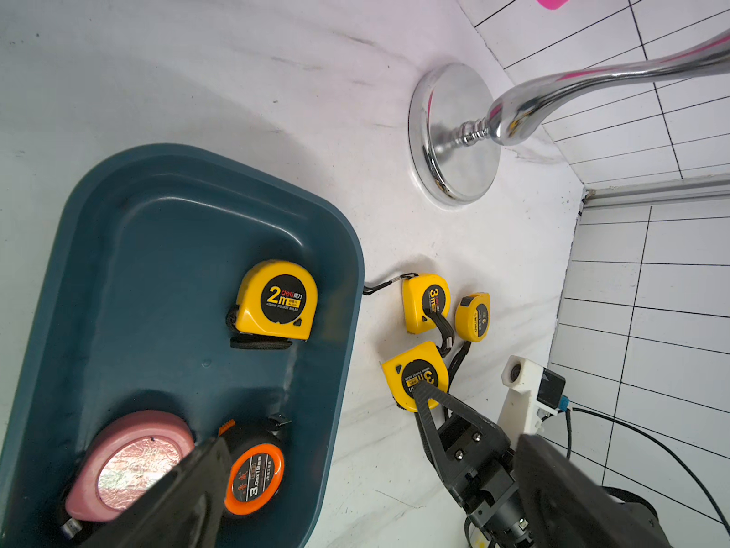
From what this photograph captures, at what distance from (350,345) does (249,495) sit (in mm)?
118

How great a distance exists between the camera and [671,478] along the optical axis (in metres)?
0.483

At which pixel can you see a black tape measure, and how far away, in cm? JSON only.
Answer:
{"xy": [254, 474], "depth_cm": 21.3}

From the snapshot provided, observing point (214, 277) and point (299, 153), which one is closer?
point (214, 277)

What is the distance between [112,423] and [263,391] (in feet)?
0.321

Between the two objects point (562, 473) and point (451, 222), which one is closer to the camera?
point (562, 473)

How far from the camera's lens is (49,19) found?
0.164m

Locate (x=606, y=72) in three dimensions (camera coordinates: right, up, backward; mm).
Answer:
(187, 147, -242)

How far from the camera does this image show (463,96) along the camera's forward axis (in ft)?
1.145

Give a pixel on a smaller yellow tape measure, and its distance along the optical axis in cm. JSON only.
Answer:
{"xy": [475, 316], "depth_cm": 38.5}

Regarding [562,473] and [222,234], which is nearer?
[562,473]

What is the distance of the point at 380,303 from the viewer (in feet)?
1.070

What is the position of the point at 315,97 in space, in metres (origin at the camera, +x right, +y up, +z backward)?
(-0.042, 0.141, -0.262)

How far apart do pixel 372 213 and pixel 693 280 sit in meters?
0.598

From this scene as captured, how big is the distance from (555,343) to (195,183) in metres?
0.709

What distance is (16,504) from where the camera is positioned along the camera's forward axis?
0.133 m

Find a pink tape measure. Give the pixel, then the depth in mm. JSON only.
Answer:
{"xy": [126, 467], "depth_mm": 180}

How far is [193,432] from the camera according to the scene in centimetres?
22.2

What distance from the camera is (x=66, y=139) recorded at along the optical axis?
0.563ft

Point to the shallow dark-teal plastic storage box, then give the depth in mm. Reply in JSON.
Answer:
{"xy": [214, 159], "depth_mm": 162}

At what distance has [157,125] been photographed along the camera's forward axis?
19.6 centimetres
